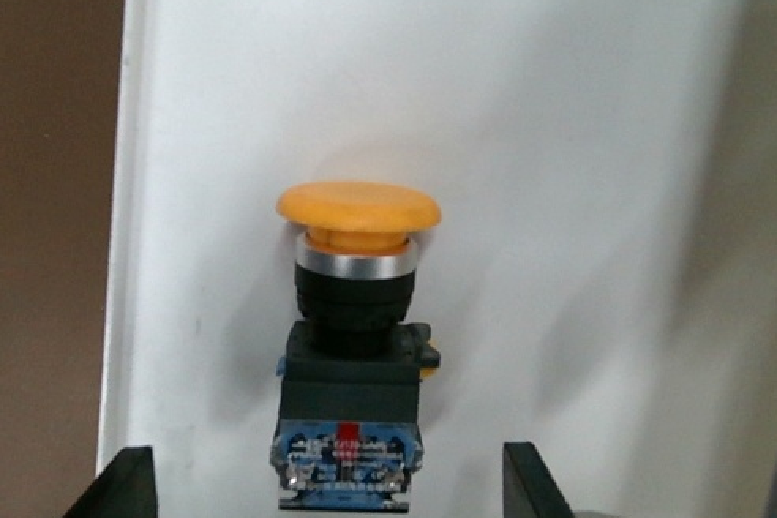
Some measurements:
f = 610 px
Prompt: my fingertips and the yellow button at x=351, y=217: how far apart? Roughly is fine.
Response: Around 7 cm.

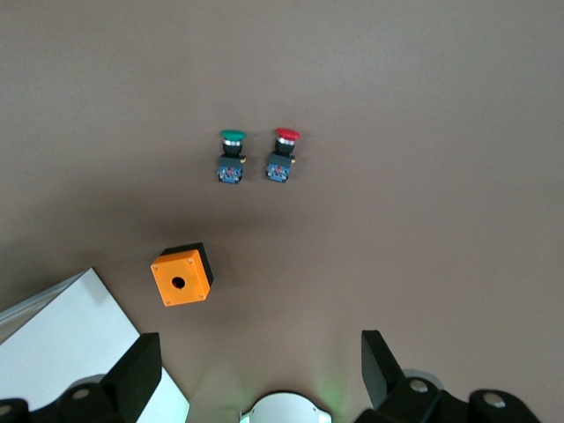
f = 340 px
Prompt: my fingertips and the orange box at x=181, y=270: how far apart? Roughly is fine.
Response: Around 41 cm.

